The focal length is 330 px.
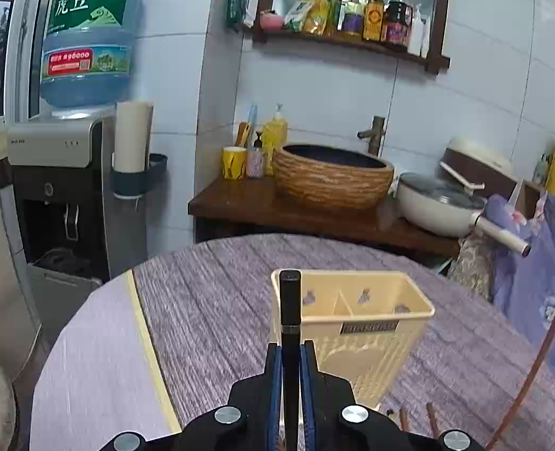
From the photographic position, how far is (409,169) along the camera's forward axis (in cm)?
121.6

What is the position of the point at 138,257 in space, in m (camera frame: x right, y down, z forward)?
(-0.436, 0.092, 0.962)

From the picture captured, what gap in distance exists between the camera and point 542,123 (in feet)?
3.41

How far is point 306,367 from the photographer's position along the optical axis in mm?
99

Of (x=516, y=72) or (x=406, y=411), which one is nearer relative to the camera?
(x=406, y=411)

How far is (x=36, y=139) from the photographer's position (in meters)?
0.61

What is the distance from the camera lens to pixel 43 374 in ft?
0.95

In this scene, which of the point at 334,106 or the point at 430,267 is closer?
the point at 430,267

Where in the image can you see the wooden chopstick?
(540, 352)

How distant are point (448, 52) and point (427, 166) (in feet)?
1.60

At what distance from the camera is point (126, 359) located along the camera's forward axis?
34.4 centimetres

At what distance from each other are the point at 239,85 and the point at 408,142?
2.241 feet

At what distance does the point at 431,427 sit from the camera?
0.29 meters

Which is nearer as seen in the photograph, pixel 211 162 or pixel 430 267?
pixel 430 267

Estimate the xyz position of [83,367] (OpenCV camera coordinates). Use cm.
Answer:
(-23.7, 16.2, 31.7)

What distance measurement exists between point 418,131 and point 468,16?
0.56 metres

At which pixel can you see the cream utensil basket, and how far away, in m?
(375,336), 0.256 m

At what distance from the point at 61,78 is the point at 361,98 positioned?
0.99 metres

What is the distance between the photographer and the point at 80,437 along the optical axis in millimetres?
233

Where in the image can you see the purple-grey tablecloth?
(209,315)
